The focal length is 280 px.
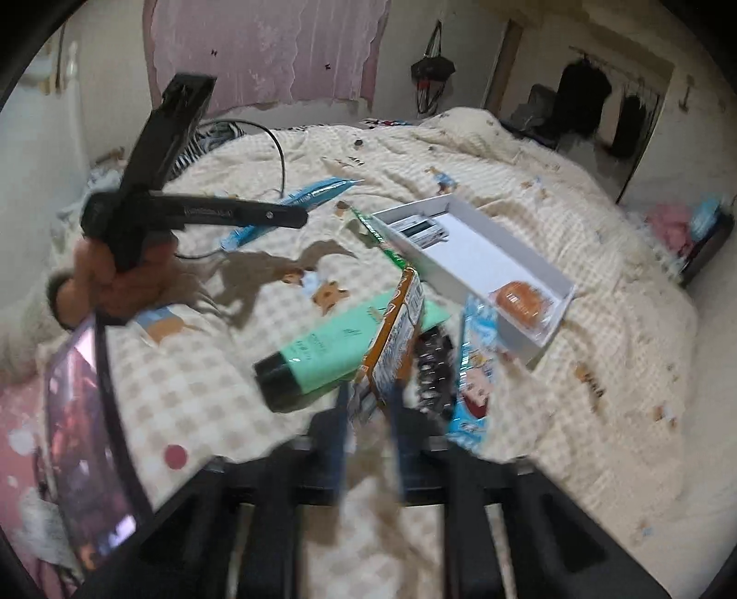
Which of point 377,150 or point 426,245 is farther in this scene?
point 377,150

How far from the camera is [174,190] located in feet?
1.161

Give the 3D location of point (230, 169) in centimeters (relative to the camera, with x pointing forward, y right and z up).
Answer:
(41.5, -25.3, 26.2)

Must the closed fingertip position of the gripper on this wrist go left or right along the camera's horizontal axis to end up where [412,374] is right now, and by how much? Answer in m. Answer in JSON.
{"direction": "right", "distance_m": 0.029}

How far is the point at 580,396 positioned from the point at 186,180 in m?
0.665

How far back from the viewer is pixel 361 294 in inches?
9.19

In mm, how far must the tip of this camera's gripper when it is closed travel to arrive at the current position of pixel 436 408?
67

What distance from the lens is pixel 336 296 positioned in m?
0.233

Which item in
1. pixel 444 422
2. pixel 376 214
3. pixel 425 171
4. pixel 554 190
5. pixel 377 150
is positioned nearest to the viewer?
pixel 444 422

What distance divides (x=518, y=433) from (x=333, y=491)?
0.210m

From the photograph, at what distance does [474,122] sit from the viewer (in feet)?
2.647

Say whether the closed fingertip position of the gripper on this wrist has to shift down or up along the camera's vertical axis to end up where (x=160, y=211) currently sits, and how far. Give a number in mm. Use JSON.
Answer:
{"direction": "up", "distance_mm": 95}

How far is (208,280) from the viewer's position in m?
0.225

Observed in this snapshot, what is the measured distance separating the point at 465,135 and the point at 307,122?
1.112m

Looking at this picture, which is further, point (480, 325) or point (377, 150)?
point (377, 150)

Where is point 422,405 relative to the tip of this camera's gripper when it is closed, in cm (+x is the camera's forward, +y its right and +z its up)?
(5.5, 3.3, -2.4)

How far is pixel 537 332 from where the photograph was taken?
27.6 centimetres

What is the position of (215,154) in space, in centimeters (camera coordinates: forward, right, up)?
(44.5, -31.5, 32.6)

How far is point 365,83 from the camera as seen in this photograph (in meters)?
1.369

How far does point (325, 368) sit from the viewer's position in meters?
0.168

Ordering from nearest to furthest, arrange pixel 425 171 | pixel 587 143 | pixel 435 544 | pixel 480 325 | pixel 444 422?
pixel 435 544 → pixel 444 422 → pixel 480 325 → pixel 425 171 → pixel 587 143

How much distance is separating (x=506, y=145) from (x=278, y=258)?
1033 millimetres

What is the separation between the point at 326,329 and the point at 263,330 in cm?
5.1

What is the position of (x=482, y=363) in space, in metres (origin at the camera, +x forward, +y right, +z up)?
(0.211, 0.088, -0.038)

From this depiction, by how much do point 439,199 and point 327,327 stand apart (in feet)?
1.132

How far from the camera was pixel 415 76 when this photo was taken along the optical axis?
1470mm
